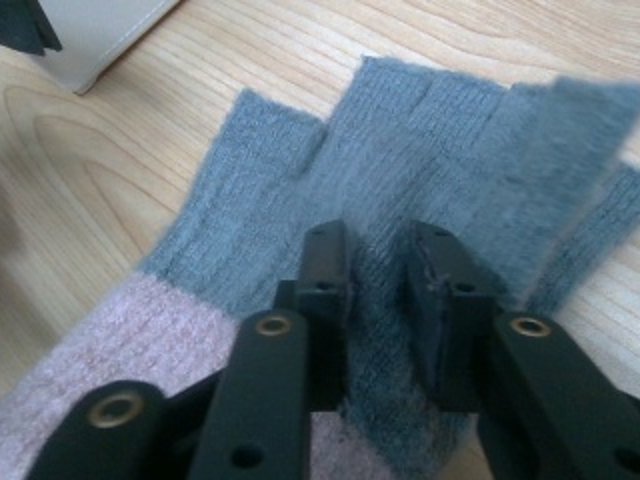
Is the camera closer to the spot at pixel 209,27 than to the spot at pixel 381,287?
=> no
When you look at this picture and think about how far things are from the camera, which would you say is nearer, the spot at pixel 557,353 or the spot at pixel 129,193?
=> the spot at pixel 557,353
Would you say the spot at pixel 329,429 or the spot at pixel 107,129 is farther from the camera?
=> the spot at pixel 107,129
